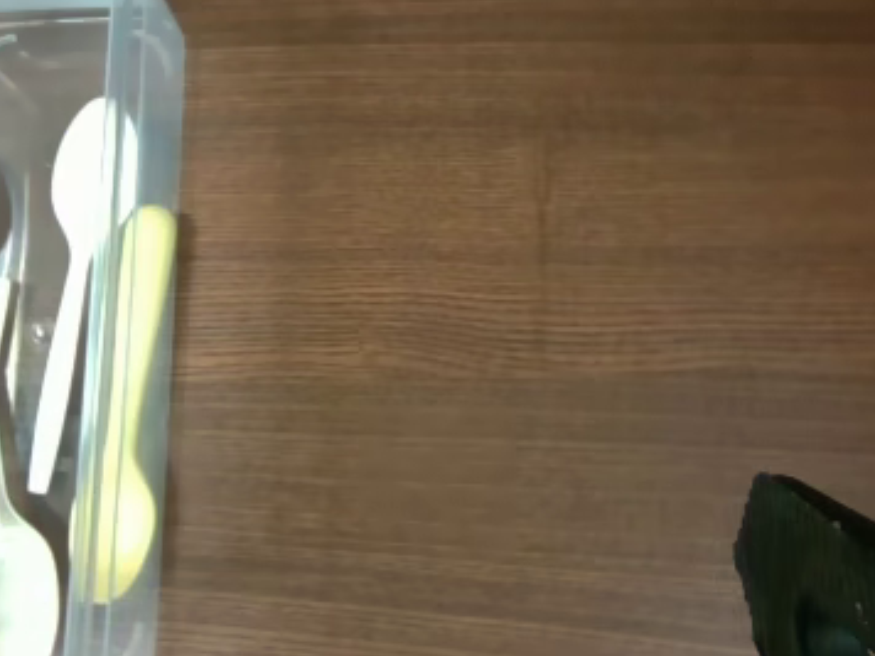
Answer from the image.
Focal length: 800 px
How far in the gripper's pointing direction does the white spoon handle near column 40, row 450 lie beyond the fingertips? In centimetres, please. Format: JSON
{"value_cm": 19.1}

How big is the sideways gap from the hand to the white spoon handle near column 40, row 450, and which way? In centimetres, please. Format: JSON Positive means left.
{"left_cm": 13.2}

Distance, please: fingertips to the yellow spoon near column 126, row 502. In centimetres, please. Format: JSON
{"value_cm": 25.2}

